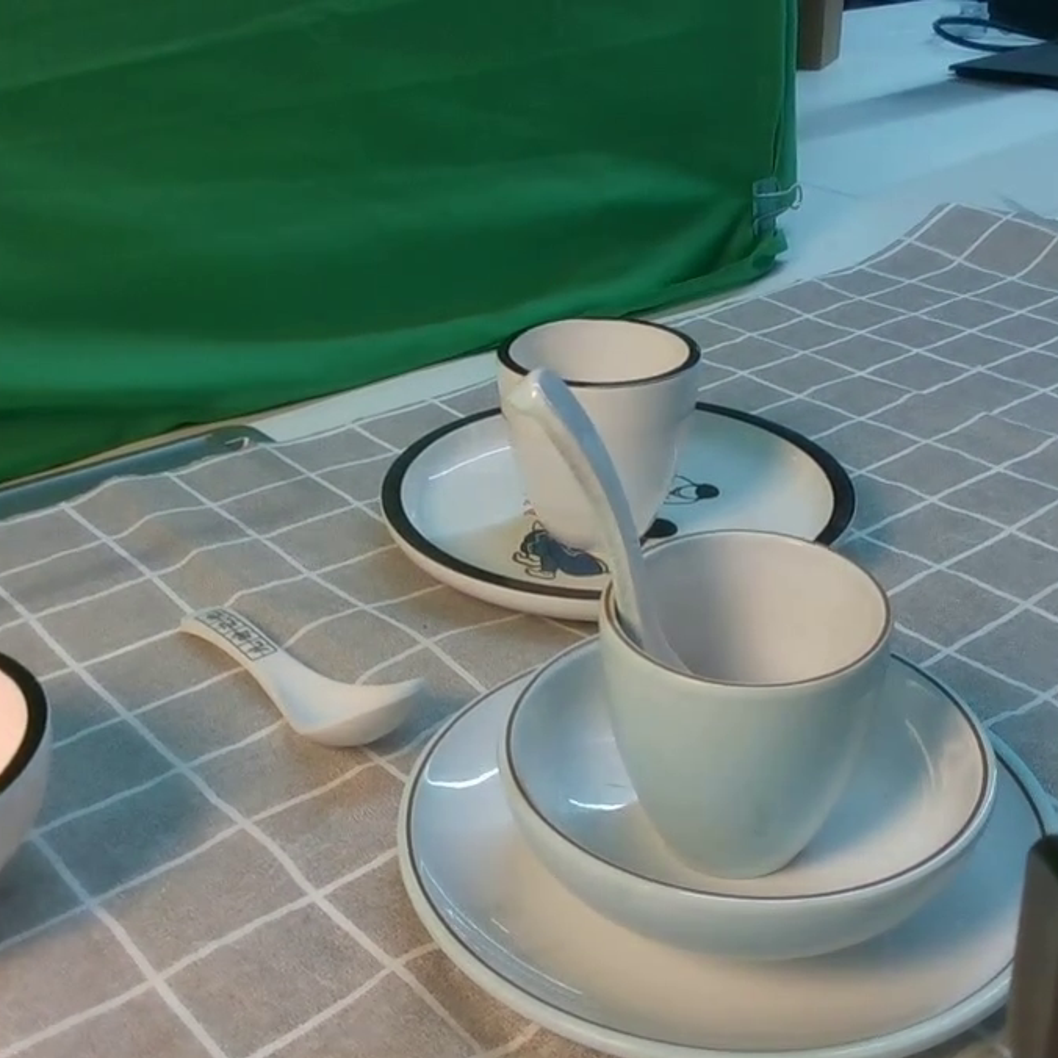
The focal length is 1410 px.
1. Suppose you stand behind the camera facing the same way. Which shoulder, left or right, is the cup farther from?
left
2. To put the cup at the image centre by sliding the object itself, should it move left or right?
left
